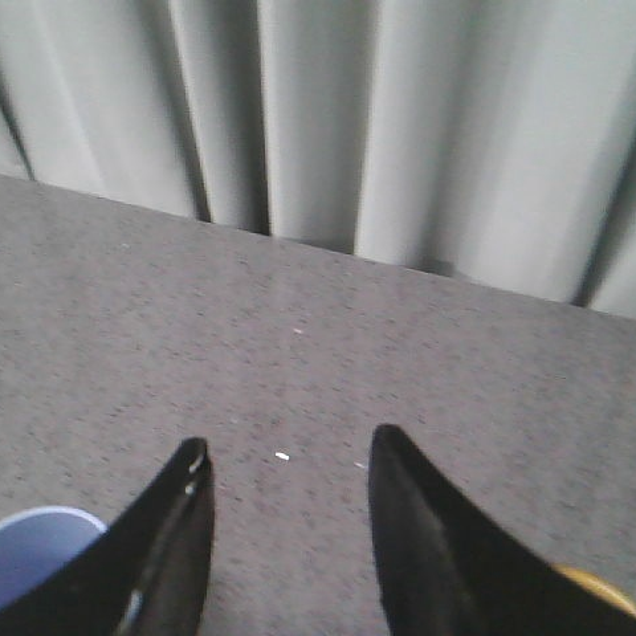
<question>Please report the left/right offset of the blue cup from the gripper. I need it in millimeters.</question>
<answer>123 mm to the left</answer>
<question>After a 60 mm push forward along its pointing axis, is the end effector still shy of the blue cup? (yes/no)</question>
<answer>yes</answer>
